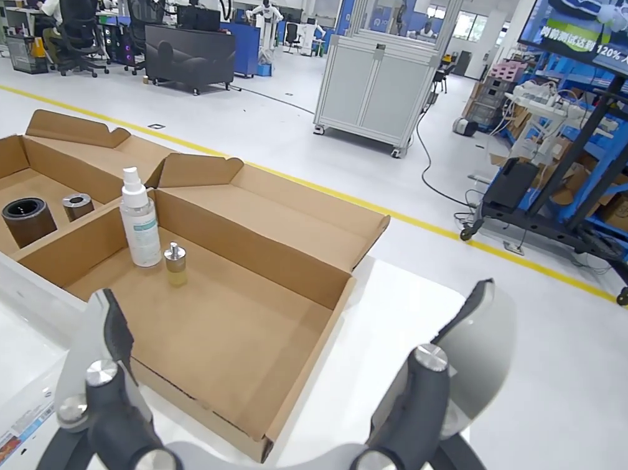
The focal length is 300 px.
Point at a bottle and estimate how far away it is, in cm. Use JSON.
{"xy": [139, 216], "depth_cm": 36.3}
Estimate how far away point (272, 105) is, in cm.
369.0
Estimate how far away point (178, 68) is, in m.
3.35
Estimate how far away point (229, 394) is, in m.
0.31
